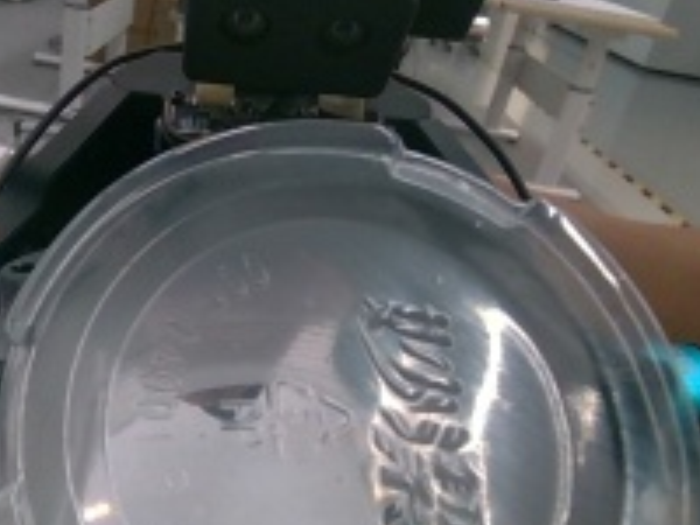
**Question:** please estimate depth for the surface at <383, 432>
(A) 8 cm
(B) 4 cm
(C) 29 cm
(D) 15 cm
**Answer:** (A)

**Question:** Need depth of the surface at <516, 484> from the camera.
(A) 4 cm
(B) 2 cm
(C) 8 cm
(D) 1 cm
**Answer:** (C)

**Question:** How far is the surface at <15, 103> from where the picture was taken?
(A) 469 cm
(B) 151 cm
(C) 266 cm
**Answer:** (C)

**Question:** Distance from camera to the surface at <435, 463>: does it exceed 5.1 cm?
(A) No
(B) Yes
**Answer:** (B)

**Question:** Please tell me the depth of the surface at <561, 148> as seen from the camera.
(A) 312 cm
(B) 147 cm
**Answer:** (A)

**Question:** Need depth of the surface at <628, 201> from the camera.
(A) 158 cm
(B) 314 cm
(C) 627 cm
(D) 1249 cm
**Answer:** (B)

